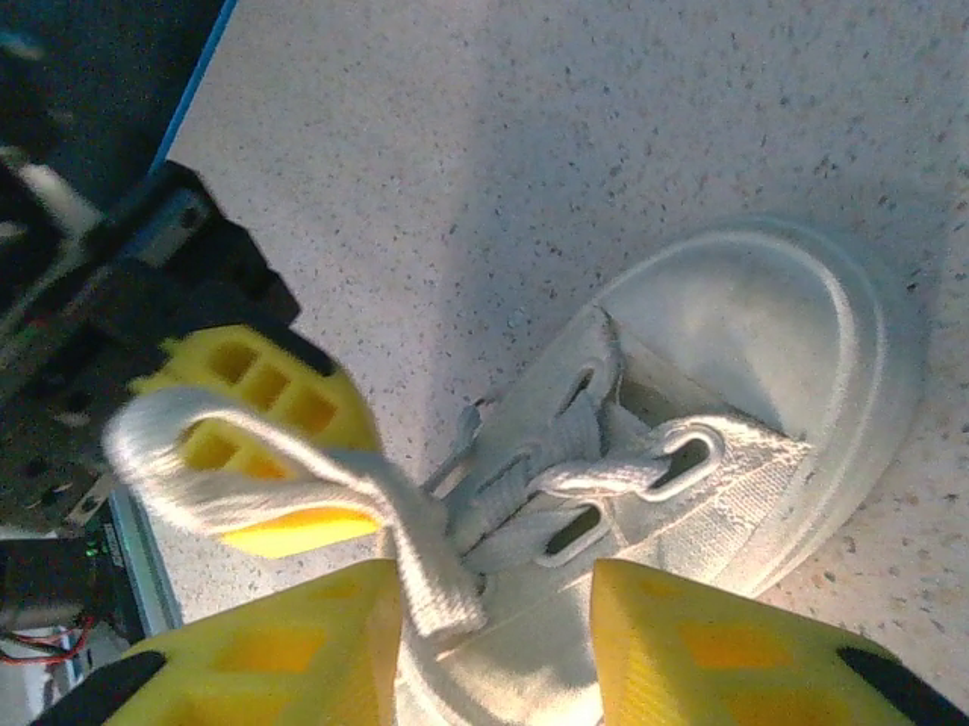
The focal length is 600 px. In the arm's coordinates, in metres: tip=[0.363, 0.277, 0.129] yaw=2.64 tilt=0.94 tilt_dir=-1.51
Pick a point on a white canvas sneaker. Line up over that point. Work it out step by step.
White canvas sneaker: pixel (704, 424)
Spot straight below the gripper: (720, 565)
Error right in the image ≈ 0.017 m, ignoring height (the point only appears left of the landing spot because of the viewpoint)
Error up in the image ≈ 0.034 m
Image right, in the arm's axes = (cos(yaw), sin(yaw)) = (cos(2.64), sin(2.64)) = (-0.877, 0.481)
Image up, in the arm's axes = (-sin(yaw), cos(yaw)) = (-0.481, -0.877)
Move = error right × image right + error up × image up = 0.017 × (-0.877, 0.481) + 0.034 × (-0.481, -0.877) = (-0.031, -0.022) m
Goal = tip + move = (0.363, 0.277) + (-0.031, -0.022) = (0.332, 0.255) m
Length of the move = √((-0.031)² + (-0.022)²) = 0.038 m
Lined up already (within 0.02 m)? 0.038 ≥ 0.02, so no
